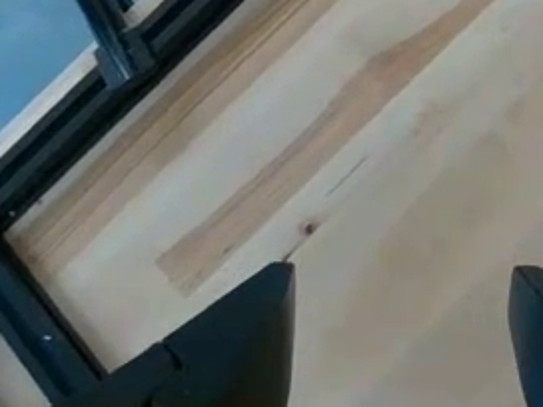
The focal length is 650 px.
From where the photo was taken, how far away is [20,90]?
1427mm

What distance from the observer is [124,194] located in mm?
339

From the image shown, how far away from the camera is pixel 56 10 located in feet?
4.732

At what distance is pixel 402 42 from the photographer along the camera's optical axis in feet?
1.025

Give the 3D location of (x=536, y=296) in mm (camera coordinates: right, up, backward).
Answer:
(37, -13, -88)

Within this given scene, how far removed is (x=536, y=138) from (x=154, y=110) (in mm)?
191

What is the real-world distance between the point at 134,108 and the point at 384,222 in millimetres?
145

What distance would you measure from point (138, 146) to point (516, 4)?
20.2cm

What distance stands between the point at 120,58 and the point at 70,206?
0.082 m

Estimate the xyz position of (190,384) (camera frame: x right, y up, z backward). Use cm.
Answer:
(-0.8, -1.9, -6.9)

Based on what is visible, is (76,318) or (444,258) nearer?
(444,258)

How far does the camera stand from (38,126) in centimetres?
34.1

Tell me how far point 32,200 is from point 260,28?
14.7 cm

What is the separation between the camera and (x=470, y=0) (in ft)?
1.006

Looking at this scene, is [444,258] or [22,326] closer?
[444,258]

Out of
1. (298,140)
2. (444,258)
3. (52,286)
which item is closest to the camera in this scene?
(444,258)

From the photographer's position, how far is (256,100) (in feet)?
1.078

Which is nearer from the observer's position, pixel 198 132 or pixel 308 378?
pixel 308 378

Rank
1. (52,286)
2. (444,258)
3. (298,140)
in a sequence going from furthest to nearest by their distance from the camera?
(52,286), (298,140), (444,258)

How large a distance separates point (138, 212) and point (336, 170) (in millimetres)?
102

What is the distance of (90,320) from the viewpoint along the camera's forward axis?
1.085 feet

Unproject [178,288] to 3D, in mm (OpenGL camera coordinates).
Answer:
(-43, -41, -321)

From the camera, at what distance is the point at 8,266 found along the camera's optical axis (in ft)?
1.094
